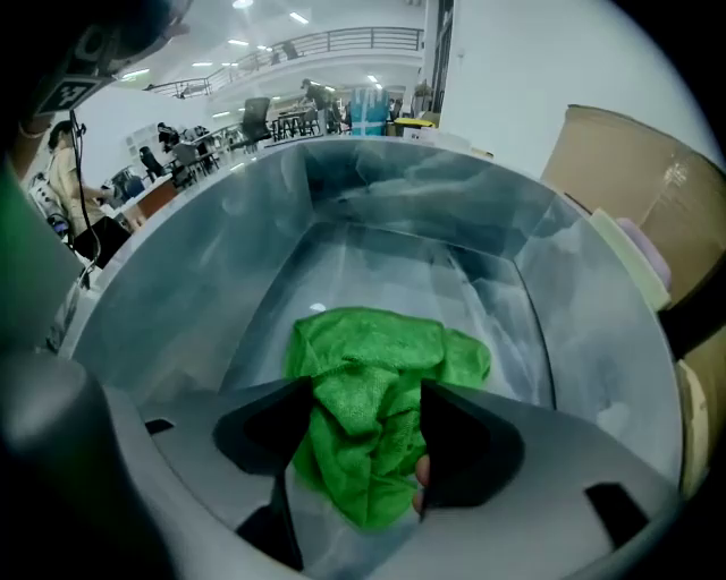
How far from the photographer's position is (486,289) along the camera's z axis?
196 mm

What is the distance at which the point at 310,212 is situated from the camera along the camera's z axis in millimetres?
233

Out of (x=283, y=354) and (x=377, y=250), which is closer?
(x=283, y=354)

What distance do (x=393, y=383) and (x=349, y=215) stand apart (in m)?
0.227

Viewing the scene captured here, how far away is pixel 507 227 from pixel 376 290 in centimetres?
21.6

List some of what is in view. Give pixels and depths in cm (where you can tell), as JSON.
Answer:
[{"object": "sink", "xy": [204, 262]}, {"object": "green towel", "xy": [380, 340], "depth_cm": 13.3}]

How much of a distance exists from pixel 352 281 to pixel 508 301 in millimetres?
208

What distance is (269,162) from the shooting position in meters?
0.127

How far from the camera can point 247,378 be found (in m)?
0.122

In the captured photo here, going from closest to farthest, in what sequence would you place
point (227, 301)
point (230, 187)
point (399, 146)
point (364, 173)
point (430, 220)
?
1. point (230, 187)
2. point (227, 301)
3. point (399, 146)
4. point (364, 173)
5. point (430, 220)

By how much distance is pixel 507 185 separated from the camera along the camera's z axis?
15.2 cm

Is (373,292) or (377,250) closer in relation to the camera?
(373,292)

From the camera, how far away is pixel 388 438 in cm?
8.6

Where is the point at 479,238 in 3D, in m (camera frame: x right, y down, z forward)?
(0.174, -0.083, 0.223)

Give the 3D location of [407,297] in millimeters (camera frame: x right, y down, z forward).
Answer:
(47, 5, 182)

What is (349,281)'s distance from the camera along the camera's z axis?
0.191 metres

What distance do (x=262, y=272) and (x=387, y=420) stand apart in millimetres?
173

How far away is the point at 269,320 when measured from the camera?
15.6 centimetres
